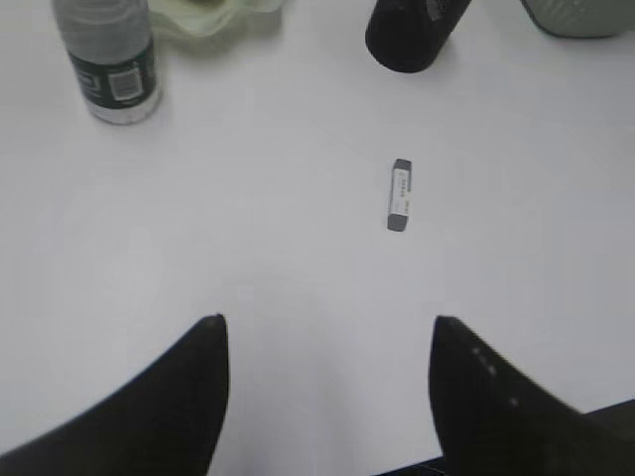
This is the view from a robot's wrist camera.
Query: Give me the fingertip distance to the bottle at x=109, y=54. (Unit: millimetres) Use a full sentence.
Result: The bottle at x=109, y=54 is located 284 mm from the end effector's fingertips.
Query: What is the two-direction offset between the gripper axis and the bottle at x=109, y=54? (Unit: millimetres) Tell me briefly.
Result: It's 141 mm left and 59 mm up.
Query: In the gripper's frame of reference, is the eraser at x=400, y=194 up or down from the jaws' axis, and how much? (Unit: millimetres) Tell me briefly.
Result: The gripper should go 57 mm down.
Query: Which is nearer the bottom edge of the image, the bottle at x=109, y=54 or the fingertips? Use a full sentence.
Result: The fingertips are closer to the bottom edge than the bottle at x=109, y=54.
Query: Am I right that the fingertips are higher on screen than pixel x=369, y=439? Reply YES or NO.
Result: YES.
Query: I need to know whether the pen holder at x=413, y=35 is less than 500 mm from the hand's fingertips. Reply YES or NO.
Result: YES.
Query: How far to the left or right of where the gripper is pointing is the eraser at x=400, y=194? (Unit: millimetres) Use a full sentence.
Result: The left/right displacement of the eraser at x=400, y=194 relative to the tool tip is 67 mm right.
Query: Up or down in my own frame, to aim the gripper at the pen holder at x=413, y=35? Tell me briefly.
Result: Move up.
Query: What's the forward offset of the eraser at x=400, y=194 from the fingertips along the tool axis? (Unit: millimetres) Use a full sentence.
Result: In the pointing direction, the distance still to close between the jaws and the eraser at x=400, y=194 is 302 mm.
